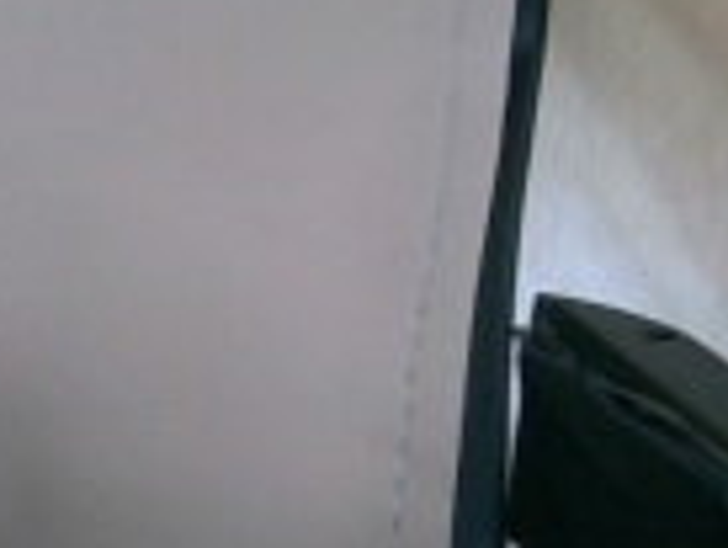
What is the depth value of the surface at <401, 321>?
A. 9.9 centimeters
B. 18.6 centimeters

A

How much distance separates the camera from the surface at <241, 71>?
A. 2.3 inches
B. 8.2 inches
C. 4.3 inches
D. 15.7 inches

C

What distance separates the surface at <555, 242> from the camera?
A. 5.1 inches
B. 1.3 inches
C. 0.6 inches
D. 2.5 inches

A

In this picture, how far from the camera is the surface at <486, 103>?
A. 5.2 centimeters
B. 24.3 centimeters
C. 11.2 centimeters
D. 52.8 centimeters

C

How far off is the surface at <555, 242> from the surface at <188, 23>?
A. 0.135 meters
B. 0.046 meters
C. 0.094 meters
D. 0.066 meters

B

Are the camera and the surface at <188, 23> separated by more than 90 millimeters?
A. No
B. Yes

B

